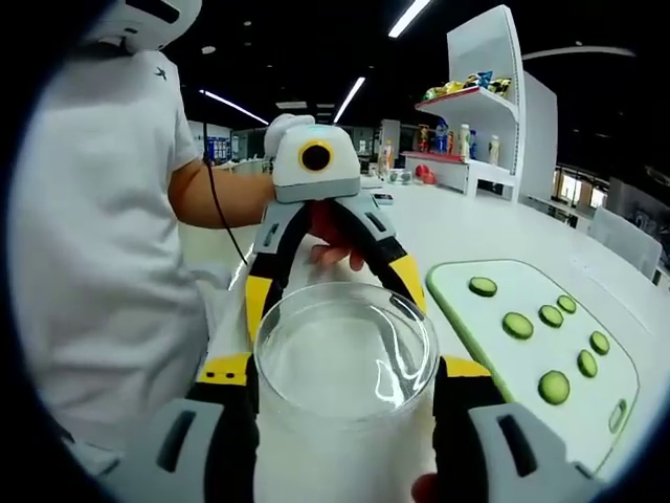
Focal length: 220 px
Q: At what distance from the camera does point (338,413) appear in inches? A rough figure will do.
A: Point (338,413) sits about 4 inches away.
Q: Guess how far point (533,266) is from the lens. Measure in inches. A rough figure will do.
A: About 10 inches.
Q: What's the depth to point (331,103) in inches? A rough figure will do.
A: Point (331,103) sits about 202 inches away.
Q: Distance of point (310,211) from the lens in inches? A rough figure will do.
A: 8 inches, roughly.
